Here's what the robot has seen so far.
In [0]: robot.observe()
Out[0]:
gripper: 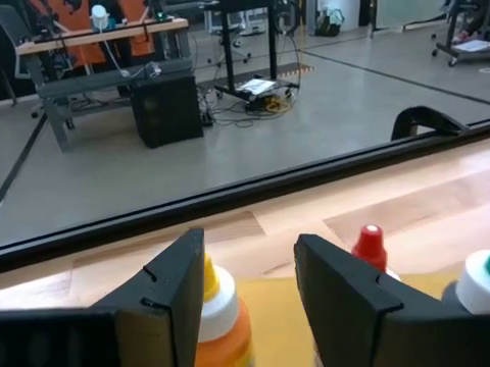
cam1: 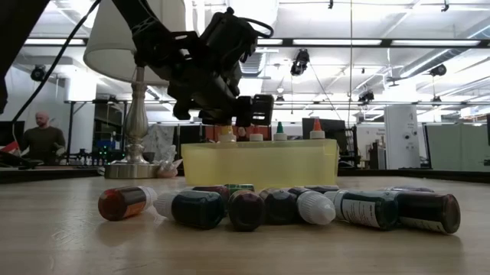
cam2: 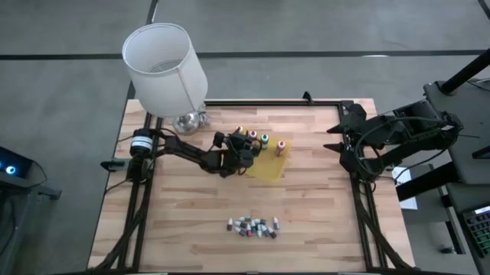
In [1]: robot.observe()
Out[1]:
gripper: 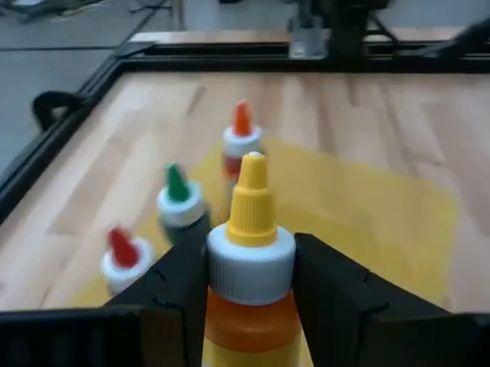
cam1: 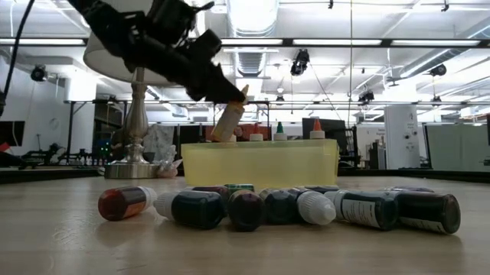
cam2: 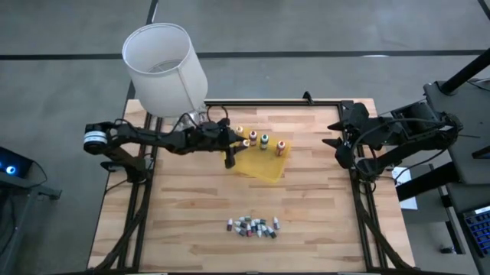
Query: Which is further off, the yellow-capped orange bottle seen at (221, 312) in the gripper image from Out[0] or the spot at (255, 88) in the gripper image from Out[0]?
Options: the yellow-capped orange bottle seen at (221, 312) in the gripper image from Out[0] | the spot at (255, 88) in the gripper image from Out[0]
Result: the spot at (255, 88) in the gripper image from Out[0]
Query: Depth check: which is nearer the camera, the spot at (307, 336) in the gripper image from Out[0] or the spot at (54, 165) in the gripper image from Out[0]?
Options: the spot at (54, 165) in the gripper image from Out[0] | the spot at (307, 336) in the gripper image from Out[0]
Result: the spot at (307, 336) in the gripper image from Out[0]
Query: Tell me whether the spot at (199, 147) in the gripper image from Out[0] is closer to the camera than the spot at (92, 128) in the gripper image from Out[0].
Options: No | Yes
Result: Yes
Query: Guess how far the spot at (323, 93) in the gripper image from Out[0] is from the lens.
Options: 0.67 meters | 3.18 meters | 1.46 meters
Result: 3.18 meters
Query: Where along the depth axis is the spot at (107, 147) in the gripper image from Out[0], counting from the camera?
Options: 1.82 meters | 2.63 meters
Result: 2.63 meters
